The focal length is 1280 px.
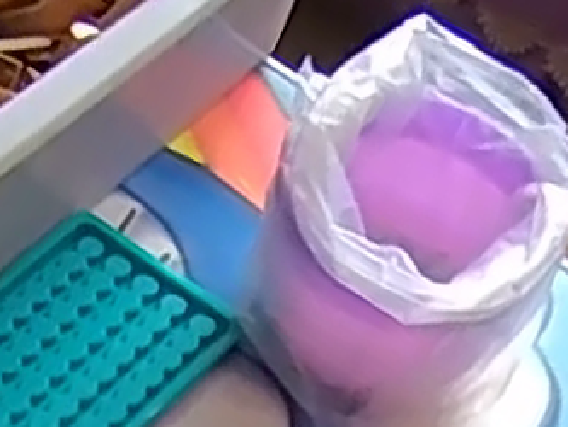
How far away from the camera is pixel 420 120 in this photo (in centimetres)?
53.7

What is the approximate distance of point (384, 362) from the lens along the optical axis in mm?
493

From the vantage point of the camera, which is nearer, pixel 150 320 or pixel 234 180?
pixel 150 320

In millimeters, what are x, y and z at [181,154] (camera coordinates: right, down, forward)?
(-49, -28, 609)

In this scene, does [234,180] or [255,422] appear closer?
[255,422]

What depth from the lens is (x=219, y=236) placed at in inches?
22.85

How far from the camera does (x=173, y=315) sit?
0.54m

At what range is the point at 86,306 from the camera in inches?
21.08

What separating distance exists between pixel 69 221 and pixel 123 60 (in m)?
0.11

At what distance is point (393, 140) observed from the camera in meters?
0.53

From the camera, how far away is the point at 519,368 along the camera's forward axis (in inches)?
21.89

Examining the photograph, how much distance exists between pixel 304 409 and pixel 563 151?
14.2 cm

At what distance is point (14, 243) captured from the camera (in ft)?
1.78

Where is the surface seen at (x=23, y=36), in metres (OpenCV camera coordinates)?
(-0.099, -0.067, 0.484)

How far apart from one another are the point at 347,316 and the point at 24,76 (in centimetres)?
15.0

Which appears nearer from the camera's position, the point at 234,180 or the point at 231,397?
the point at 231,397

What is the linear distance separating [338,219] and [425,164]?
0.10m

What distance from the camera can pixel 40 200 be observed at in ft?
1.82

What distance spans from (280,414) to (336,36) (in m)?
0.94

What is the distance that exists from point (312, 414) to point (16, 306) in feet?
0.43

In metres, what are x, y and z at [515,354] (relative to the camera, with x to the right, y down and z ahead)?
(0.100, 0.061, 0.560)
